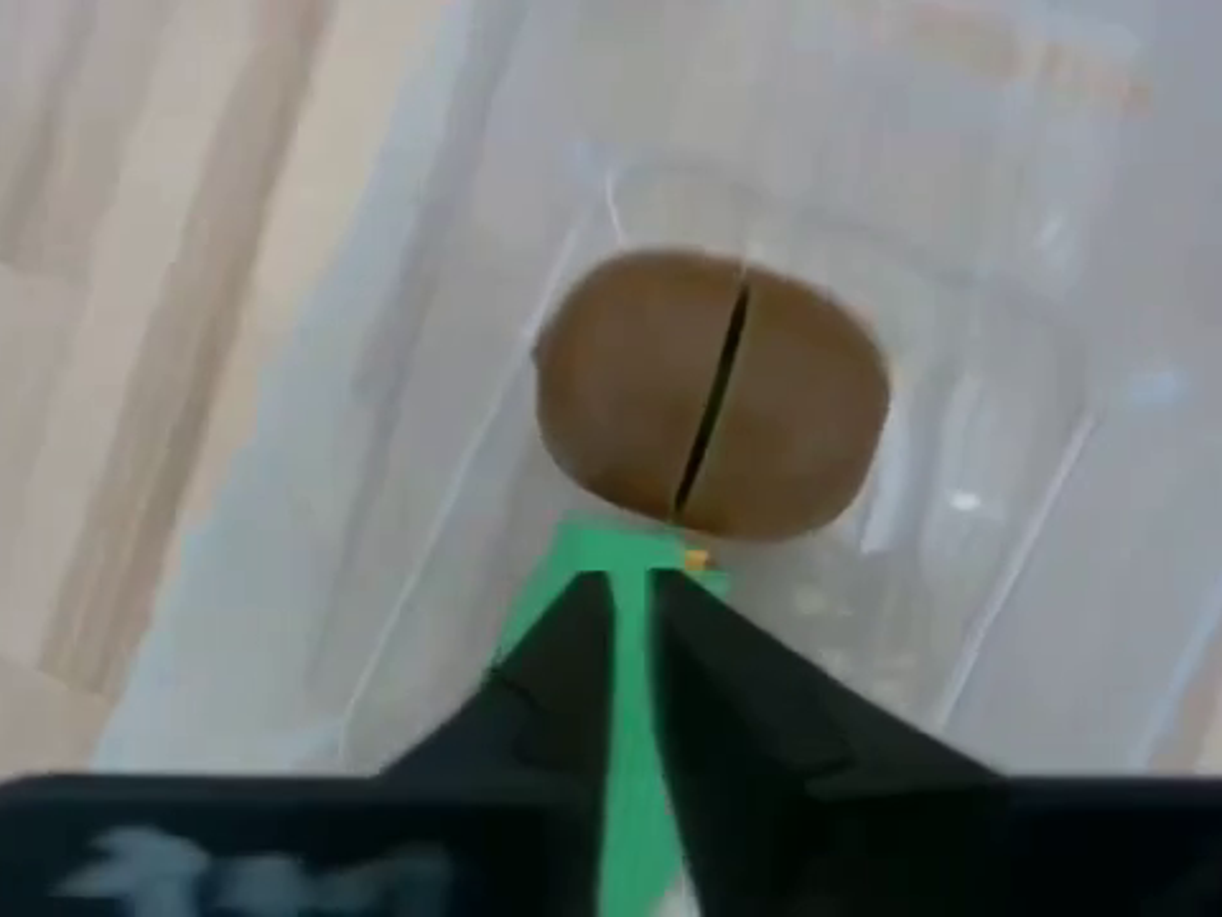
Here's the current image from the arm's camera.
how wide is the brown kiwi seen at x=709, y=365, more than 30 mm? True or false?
True
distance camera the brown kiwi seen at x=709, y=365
14.1 cm
